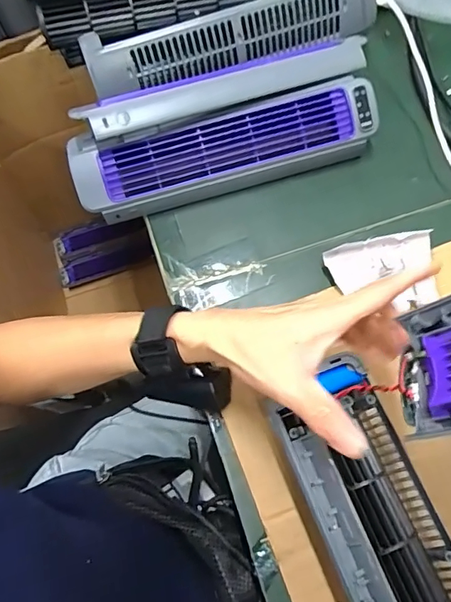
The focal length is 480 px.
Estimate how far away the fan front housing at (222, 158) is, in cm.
46.2
